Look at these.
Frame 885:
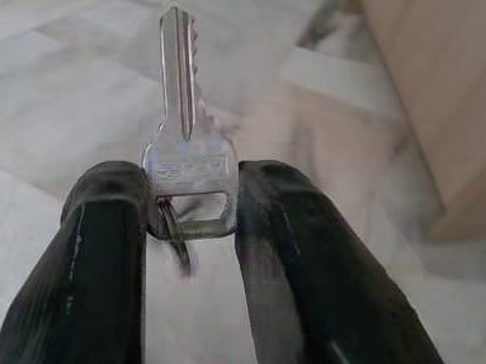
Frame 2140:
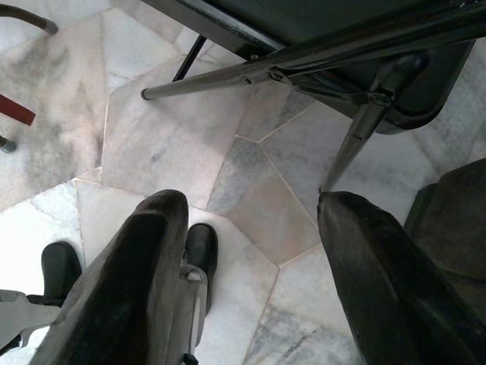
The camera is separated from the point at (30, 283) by 0.632 m.
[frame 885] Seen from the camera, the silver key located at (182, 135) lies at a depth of 0.105 m.
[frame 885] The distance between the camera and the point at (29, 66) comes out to 1.020 m.
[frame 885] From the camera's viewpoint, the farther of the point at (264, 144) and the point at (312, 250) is the point at (264, 144).
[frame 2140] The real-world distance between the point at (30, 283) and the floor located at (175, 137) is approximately 0.430 m.
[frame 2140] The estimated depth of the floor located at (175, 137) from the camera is 0.660 m.
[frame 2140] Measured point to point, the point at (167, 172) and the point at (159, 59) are 0.251 m apart.
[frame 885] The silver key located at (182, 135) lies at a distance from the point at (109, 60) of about 1.006 m.
